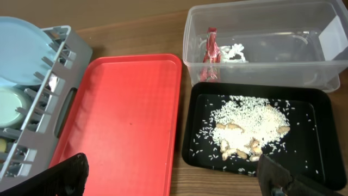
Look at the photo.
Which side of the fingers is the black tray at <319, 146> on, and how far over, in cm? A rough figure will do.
right: 28 cm
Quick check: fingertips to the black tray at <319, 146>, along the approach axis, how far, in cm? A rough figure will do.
approx. 20 cm
